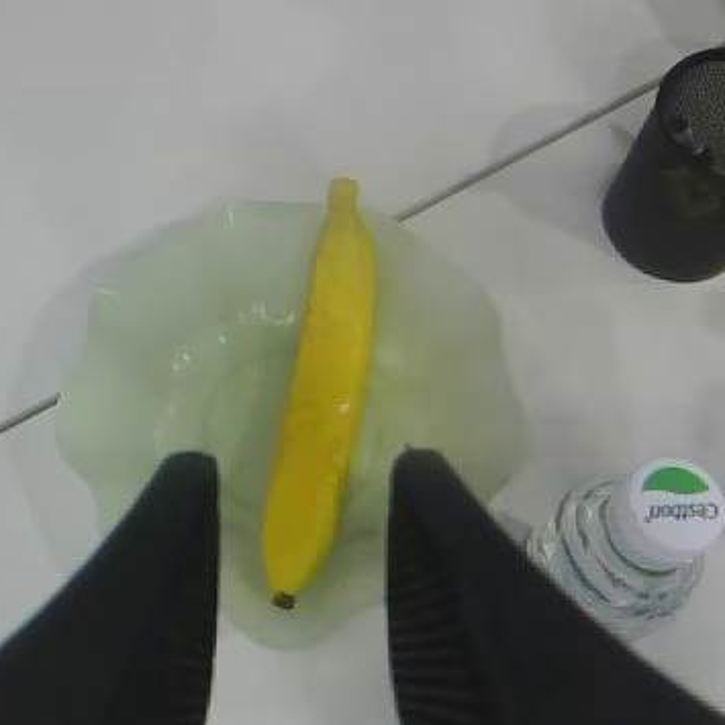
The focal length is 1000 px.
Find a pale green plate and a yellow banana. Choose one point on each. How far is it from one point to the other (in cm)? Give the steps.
Pale green plate: pixel (186, 366), depth ≈ 53.1 cm
Yellow banana: pixel (327, 395), depth ≈ 49.4 cm
Gap in the image plane ≈ 7.4 cm
Depth gap = 53.1 - 49.4 = 3.7 cm
Distance = √(gap in the image plane² + depth gap²) = √(7.4² + 3.7²) = 8.3 cm
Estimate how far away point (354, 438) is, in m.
0.498
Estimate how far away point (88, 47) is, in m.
0.644
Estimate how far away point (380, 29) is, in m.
0.650
